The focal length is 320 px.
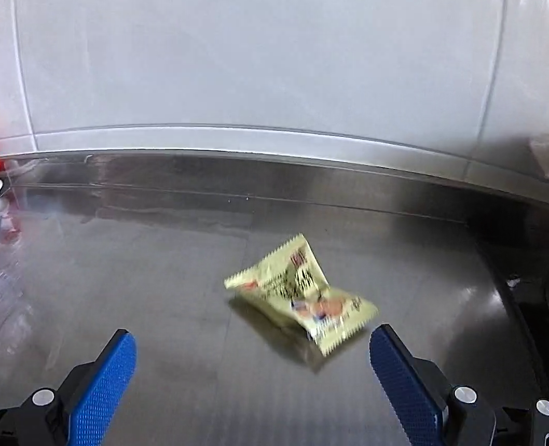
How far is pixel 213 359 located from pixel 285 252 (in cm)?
9.9

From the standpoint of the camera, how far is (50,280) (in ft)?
0.784

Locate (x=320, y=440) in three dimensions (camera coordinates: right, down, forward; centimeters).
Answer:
(2.9, 12.6, 15.5)

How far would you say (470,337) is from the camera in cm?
21.9

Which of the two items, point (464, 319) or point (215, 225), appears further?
point (215, 225)

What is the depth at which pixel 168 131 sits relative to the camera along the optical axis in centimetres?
34.6

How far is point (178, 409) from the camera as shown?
0.164 m

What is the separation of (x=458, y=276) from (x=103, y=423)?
12.45 inches

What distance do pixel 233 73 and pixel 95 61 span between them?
169mm

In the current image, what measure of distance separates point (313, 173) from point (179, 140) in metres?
0.158

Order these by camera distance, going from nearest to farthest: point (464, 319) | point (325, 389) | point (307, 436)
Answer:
point (307, 436), point (325, 389), point (464, 319)

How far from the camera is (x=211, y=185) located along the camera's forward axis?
370 mm

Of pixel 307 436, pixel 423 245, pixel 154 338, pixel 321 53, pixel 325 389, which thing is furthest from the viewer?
pixel 423 245

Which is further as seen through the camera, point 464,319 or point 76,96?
point 76,96

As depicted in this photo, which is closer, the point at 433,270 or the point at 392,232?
the point at 433,270

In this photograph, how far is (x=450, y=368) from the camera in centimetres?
19.5

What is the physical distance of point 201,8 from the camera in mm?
265

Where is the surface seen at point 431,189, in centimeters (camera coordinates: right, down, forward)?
(18.8, -4.3, 34.9)

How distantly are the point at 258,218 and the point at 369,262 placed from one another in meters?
0.124

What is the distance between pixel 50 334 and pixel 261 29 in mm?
335

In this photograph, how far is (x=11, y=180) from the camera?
1.270 feet

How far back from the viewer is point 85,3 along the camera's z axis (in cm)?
25.4

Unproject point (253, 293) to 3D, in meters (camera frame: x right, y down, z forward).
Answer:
(-0.015, 0.052, 0.231)
